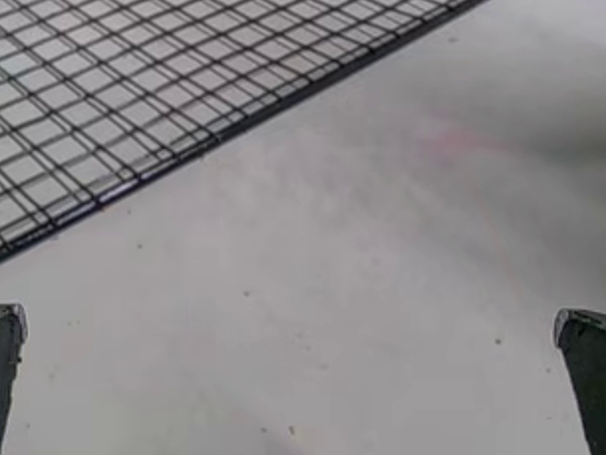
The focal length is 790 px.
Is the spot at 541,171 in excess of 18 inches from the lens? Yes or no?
no
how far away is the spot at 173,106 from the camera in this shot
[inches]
8.7 inches
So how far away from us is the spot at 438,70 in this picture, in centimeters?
23.6 centimeters
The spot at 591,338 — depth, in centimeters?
9.8 centimeters
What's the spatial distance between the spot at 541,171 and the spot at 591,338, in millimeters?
111 millimeters
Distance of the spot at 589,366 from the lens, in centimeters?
9.8 centimeters
